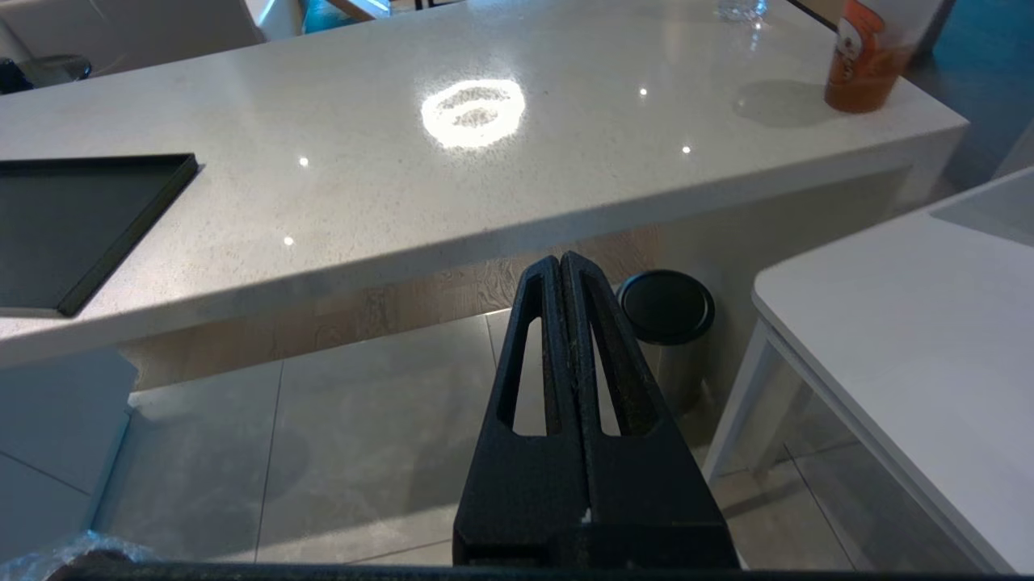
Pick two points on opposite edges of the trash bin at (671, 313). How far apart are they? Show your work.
Real size ≈ 24.9 cm
Endpoints: (651, 270), (702, 377)
Size in pixels = sqrt((702 - 651)^2 + (377 - 270)^2) = 119 px
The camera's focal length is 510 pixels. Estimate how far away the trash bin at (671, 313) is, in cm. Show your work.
Distance from the camera = focal length * real size / size in pixels = 510 * 24.9 / 119 = 106.7 cm
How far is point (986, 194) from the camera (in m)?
0.536
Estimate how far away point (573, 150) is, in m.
0.515
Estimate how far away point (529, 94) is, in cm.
59.9
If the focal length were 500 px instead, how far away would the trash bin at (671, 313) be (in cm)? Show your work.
Distance from the camera = focal length * real size / size in pixels = 500 * 24.9 / 119 = 104.6 cm
